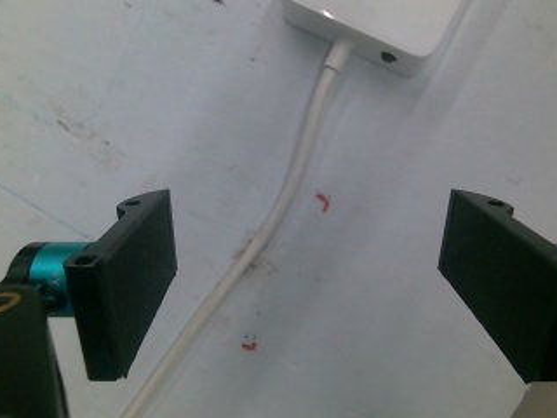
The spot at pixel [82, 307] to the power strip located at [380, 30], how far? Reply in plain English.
My estimate is 17.5 cm.
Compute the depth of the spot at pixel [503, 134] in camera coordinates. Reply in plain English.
About 20.1 cm.
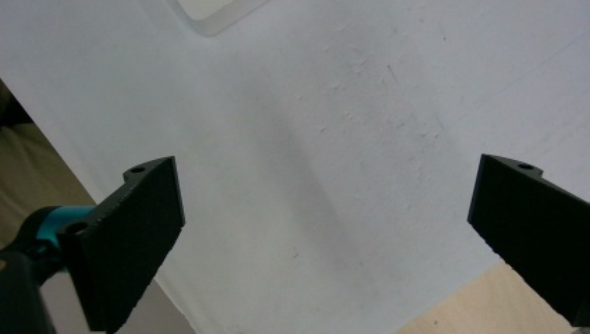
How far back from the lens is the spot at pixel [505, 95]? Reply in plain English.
23.7 cm from the camera.
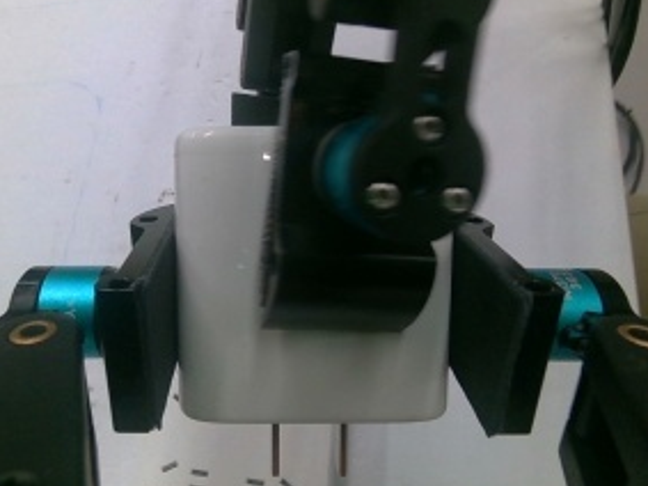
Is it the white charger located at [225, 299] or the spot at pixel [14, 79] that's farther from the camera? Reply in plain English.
The more distant is the spot at pixel [14, 79].
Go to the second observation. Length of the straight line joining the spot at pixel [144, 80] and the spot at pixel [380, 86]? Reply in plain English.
Approximately 17.2 cm.
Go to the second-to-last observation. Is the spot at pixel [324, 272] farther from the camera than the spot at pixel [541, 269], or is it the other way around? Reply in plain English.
The spot at pixel [324, 272].
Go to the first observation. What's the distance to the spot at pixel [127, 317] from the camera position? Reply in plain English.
Maybe 7.9 cm.
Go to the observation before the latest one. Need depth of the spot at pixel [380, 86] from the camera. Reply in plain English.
Approximately 22.7 cm.
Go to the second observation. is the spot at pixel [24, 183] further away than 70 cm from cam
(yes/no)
no
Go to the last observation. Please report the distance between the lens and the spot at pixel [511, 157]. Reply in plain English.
I'd estimate 27.4 cm.
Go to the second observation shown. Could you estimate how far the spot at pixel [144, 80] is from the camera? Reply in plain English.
That's 21.3 cm.
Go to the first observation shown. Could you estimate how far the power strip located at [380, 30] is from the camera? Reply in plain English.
18.2 cm from the camera.
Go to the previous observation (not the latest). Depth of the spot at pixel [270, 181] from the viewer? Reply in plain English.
About 22.6 cm.
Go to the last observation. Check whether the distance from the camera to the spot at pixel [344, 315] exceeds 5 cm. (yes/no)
yes
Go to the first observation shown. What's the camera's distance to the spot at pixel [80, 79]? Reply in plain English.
About 23.7 cm.
